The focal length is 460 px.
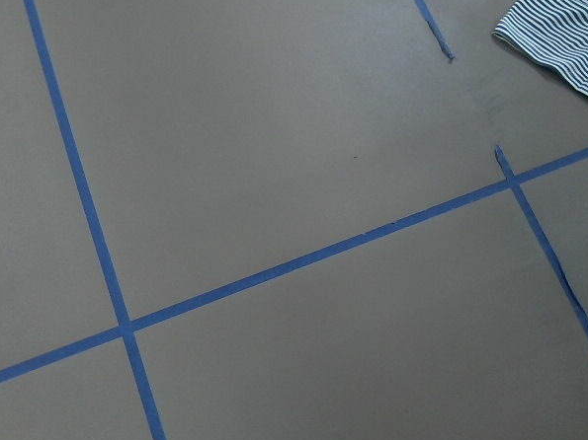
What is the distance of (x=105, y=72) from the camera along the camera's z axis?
0.47 meters

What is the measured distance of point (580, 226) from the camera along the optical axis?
46.8 cm

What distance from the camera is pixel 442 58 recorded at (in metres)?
0.50

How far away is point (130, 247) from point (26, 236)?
9.6 centimetres

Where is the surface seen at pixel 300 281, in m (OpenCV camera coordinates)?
(0.007, 0.059, 0.436)

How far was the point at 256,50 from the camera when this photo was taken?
0.49 meters

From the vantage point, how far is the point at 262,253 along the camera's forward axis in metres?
0.44

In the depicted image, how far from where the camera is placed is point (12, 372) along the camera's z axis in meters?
0.40

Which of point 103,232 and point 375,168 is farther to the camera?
point 375,168

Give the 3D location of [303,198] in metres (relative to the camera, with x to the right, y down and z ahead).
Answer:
(0.010, -0.021, 0.455)

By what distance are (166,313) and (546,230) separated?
1.255 feet

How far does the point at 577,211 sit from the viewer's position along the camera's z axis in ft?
1.55

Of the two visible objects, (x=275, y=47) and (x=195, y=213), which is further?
(x=275, y=47)

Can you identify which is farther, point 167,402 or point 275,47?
point 275,47

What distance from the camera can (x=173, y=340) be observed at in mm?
415

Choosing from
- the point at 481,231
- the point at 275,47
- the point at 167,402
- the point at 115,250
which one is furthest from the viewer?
the point at 275,47

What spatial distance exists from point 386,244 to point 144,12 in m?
0.35

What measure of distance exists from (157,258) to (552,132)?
1.414 ft

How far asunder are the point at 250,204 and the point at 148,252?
0.10 m

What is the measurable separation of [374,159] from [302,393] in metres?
0.24

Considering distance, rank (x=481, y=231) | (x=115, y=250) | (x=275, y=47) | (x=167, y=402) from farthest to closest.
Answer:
(x=275, y=47) → (x=481, y=231) → (x=115, y=250) → (x=167, y=402)

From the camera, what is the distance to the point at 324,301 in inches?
17.03

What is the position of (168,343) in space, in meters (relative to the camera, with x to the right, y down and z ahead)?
(-0.113, 0.111, 0.414)
